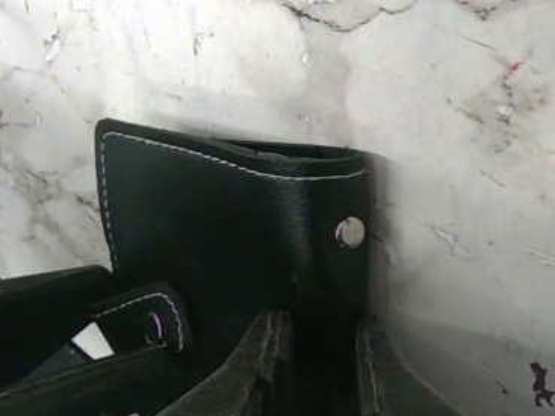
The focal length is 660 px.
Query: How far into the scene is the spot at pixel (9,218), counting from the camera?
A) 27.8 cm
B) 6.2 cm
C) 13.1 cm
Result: A
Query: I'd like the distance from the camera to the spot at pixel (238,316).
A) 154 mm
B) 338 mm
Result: A
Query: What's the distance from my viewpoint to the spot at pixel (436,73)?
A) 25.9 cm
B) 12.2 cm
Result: B
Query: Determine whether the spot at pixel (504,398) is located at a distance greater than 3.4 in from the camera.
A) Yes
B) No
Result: A
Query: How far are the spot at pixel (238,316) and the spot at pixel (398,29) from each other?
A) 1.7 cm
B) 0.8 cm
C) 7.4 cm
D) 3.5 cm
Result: C
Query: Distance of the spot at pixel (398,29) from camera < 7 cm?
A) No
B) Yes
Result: A
